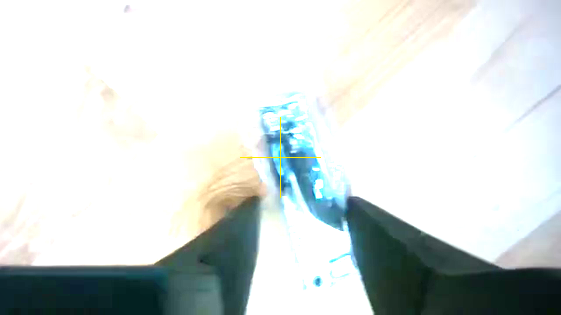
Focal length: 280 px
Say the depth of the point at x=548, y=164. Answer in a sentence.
From the viewpoint of this photo, the point at x=548, y=164 is 10.8 centimetres away.

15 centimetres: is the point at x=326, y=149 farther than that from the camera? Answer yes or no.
No

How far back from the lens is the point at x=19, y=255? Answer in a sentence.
From the viewpoint of this photo, the point at x=19, y=255 is 10.6 centimetres away.

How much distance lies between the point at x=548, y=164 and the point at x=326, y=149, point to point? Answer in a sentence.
The segment joining the point at x=548, y=164 and the point at x=326, y=149 has a length of 8.8 centimetres.

